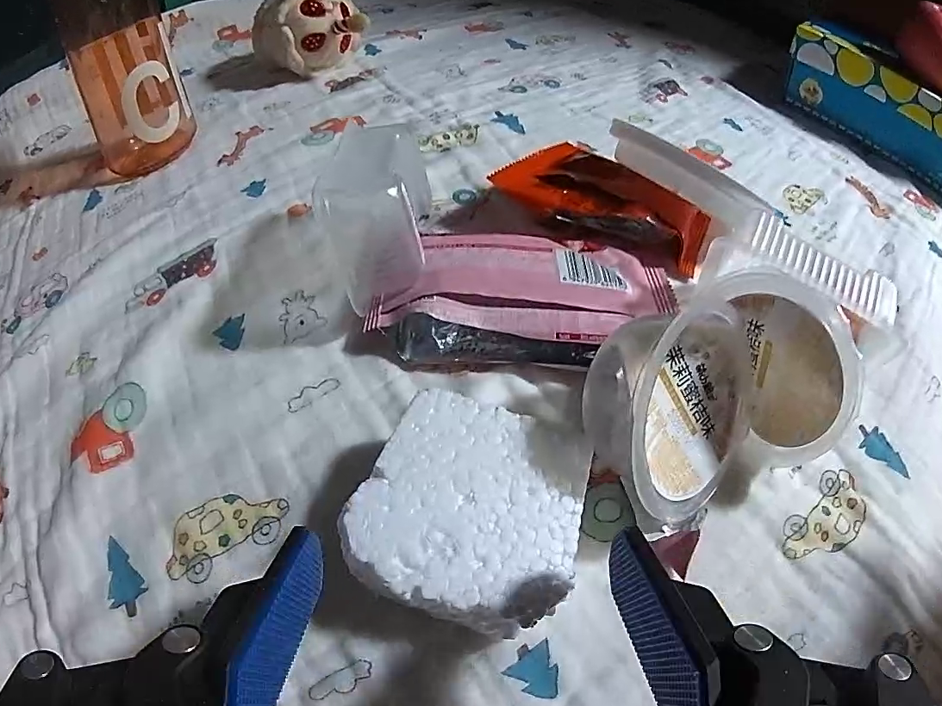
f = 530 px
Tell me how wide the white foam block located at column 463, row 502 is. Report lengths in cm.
It's about 6.3 cm across.
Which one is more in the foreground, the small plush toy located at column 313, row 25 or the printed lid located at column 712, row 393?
The printed lid is in front.
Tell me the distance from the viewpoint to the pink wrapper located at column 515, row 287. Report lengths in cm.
The pink wrapper located at column 515, row 287 sits about 19.9 cm away.
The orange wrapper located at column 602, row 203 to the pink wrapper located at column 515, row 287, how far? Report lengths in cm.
It comes to 6.5 cm.
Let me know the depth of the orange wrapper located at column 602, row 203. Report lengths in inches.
The depth is 8.7 in.
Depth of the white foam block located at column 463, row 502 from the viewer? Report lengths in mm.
143 mm or so.
